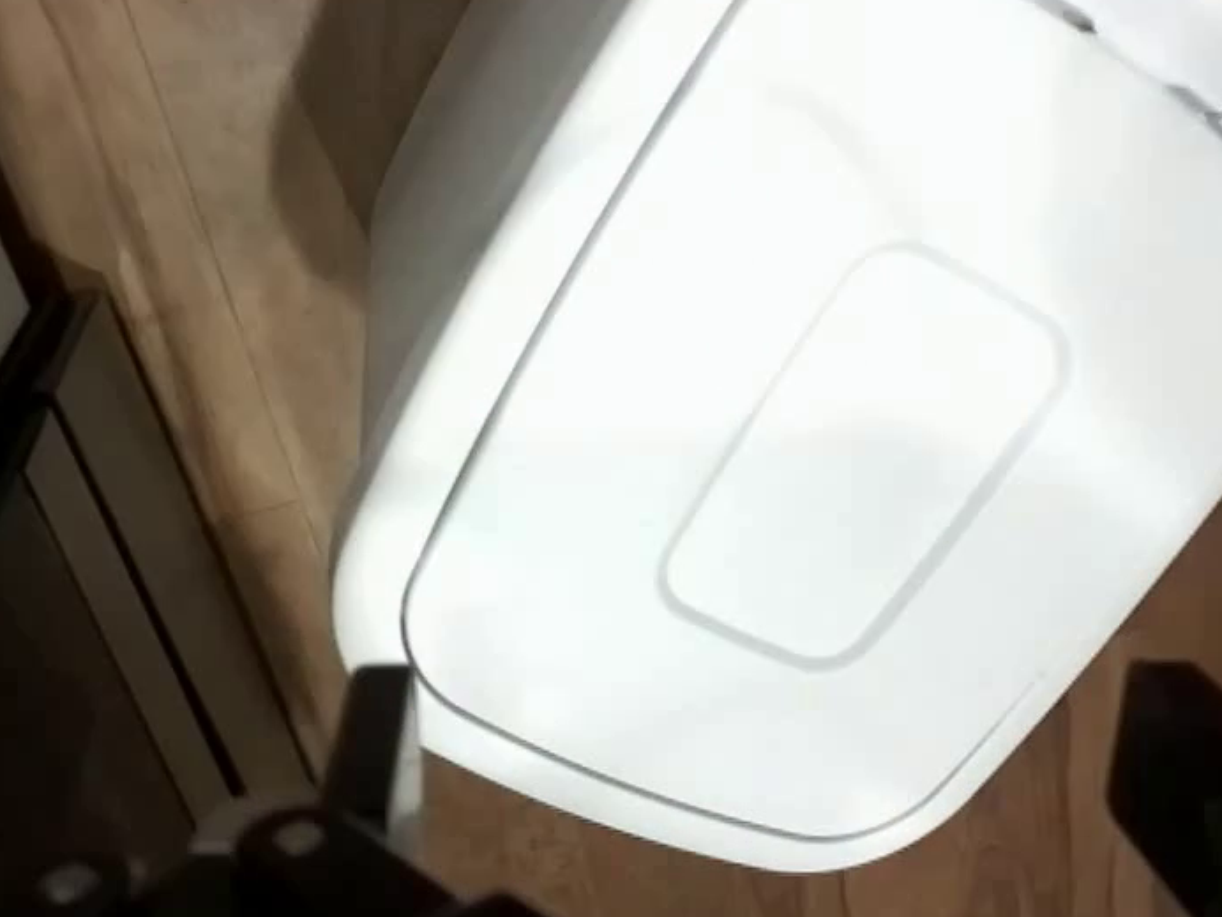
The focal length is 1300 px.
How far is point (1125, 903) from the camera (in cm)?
151.3
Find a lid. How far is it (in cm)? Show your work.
Position in the image: (906, 377)
Edge pixels: (654, 794), (1103, 46)
Size in the image = sqrt((1103 - 654)^2 + (794 - 46)^2) = 872 px
Physical size ≈ 32.3 cm
Depth = focal length * physical size / size in the image = 1300 * 32.3 / 872 = 48.2 cm
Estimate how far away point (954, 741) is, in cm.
55.4
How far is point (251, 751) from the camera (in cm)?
100.8
